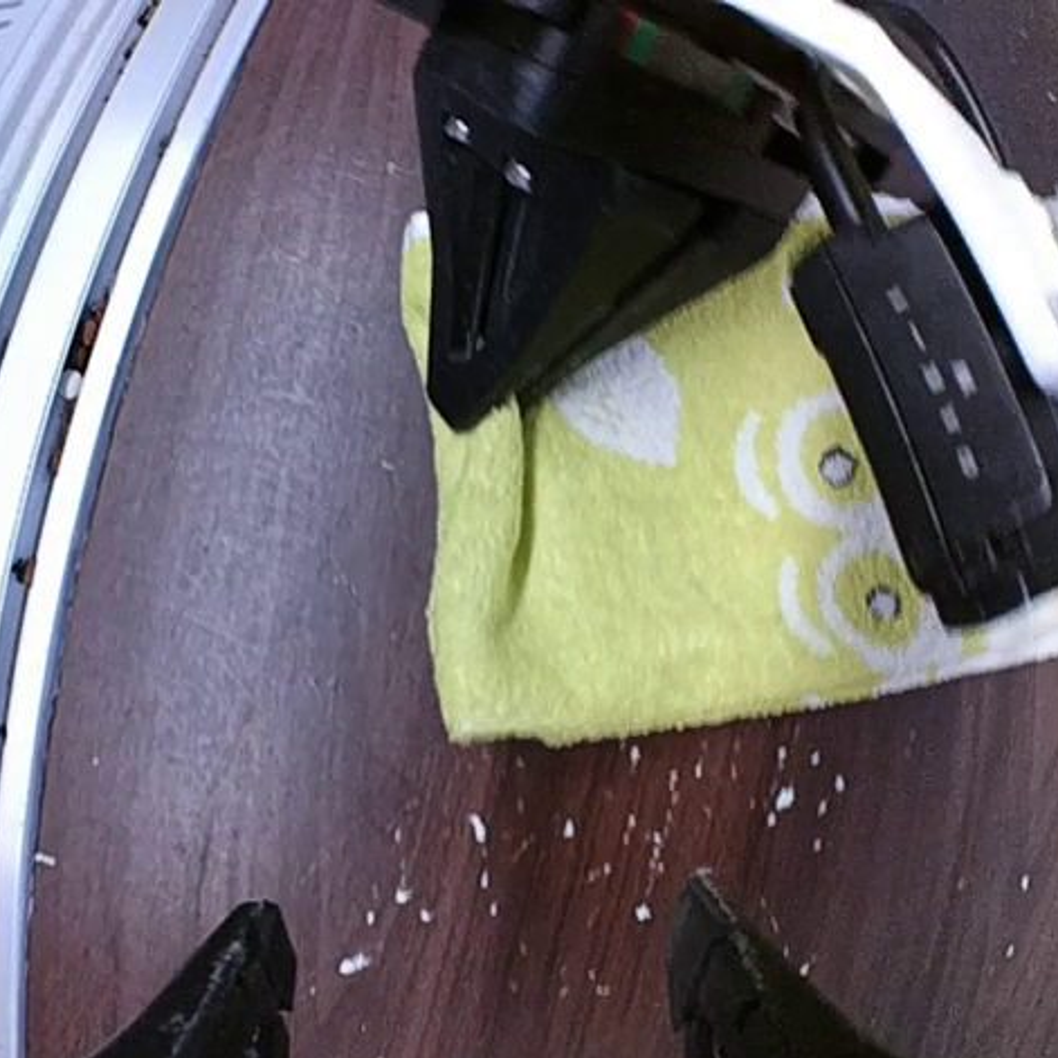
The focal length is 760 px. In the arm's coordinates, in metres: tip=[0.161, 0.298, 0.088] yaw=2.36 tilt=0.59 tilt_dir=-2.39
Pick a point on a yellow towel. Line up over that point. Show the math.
Yellow towel: pixel (670, 555)
Going straight down, the gripper lands at: (473, 828)
Offset right in the picture ≈ 0.044 m
Offset up in the picture ≈ 0.061 m
Picture right, in the arm's axes = (cos(yaw), sin(yaw)) = (cos(2.36), sin(2.36)) = (-0.710, 0.704)
Picture up, in the arm's axes = (-sin(yaw), cos(yaw)) = (-0.704, -0.710)
Move = offset right × picture right + offset up × picture up = 0.044 × (-0.710, 0.704) + 0.061 × (-0.704, -0.710) = (-0.074, -0.012) m
Target = tip + move = (0.161, 0.298) + (-0.074, -0.012) = (0.087, 0.286) m
Distance to move = √((-0.074)² + (-0.012)²) = 0.075 m
Lined up to begin with (within 0.02 m)? 0.075 ≥ 0.02, so no
